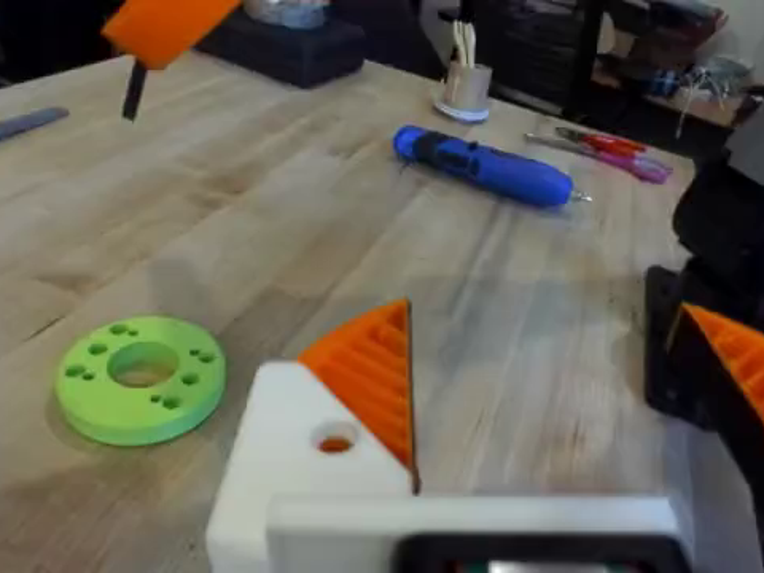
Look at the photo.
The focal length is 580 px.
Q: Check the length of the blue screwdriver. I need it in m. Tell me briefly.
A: Approximately 0.208 metres.
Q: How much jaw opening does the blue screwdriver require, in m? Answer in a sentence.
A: It's about 0.042 metres across.
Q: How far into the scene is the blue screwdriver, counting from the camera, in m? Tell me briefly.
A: Approximately 0.618 metres.
